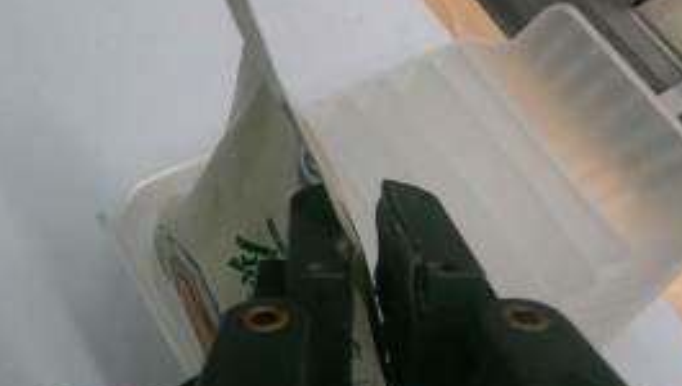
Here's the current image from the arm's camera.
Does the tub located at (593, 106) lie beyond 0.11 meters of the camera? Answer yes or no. Yes
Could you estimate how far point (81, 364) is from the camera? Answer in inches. Roughly 9.0 inches
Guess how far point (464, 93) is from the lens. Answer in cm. Roughly 27.8 centimeters
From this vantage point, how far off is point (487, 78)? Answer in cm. Roughly 28.7 centimeters
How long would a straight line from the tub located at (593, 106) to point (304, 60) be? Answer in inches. Roughly 6.3 inches
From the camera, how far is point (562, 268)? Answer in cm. Roughly 25.5 centimeters
